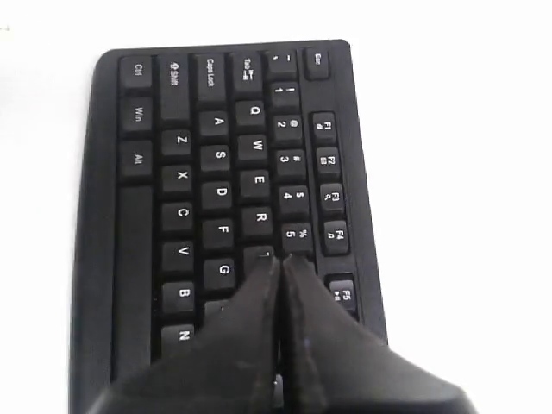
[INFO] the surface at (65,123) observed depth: 230 mm
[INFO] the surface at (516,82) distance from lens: 250 mm
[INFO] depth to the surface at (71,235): 216 mm
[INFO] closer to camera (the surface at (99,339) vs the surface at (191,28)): the surface at (99,339)
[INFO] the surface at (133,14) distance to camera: 247 mm
